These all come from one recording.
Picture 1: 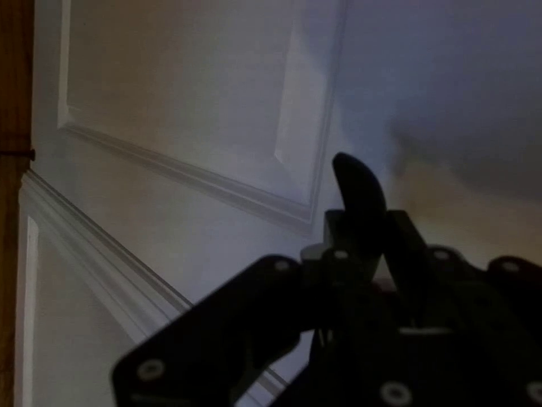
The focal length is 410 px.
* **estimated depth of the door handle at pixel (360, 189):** 17 centimetres.
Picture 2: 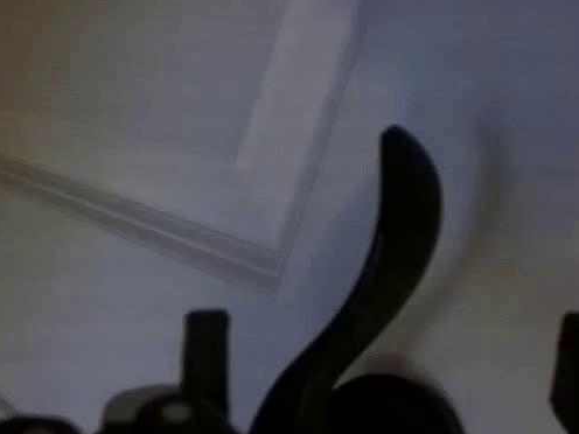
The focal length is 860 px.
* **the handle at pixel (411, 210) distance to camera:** 26 centimetres.
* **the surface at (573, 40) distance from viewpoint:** 28 centimetres.
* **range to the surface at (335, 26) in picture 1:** 25 centimetres.
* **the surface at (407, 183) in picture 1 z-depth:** 21 centimetres.
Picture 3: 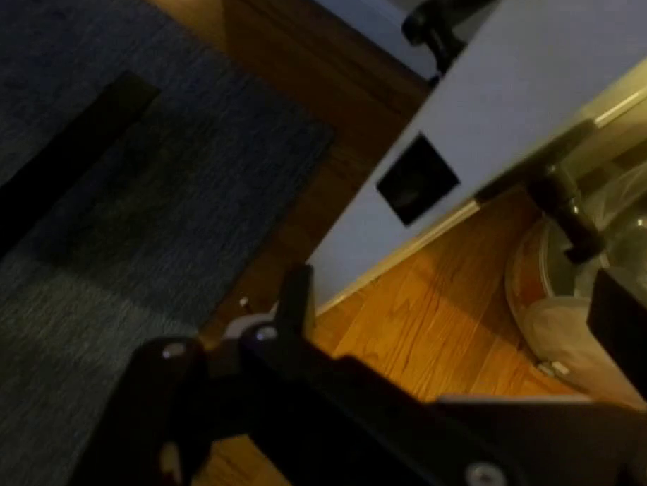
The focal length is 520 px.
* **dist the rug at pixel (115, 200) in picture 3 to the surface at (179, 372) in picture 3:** 107 centimetres.
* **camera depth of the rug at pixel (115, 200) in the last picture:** 110 centimetres.
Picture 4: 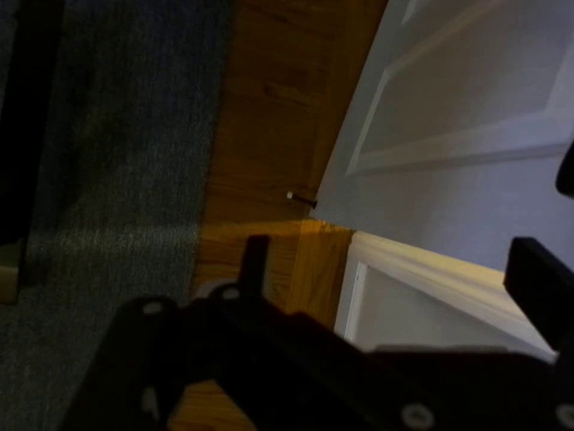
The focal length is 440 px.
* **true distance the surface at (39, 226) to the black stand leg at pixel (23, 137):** 20 centimetres.
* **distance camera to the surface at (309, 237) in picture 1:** 27 centimetres.
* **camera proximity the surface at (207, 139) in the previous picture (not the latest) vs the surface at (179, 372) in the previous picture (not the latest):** The surface at (179, 372) in the previous picture (not the latest).
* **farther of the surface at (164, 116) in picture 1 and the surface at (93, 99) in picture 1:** The surface at (93, 99) in picture 1.
